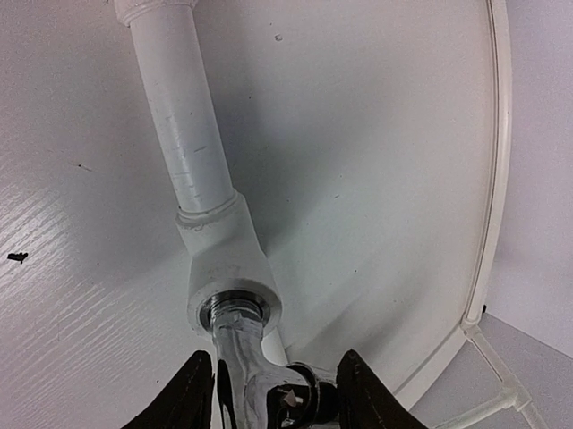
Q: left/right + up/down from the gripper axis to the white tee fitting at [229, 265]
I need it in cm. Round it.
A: Left: 2 cm, up: 2 cm.
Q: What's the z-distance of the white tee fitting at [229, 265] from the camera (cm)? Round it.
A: 12 cm.
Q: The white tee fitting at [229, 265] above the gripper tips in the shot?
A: Yes.
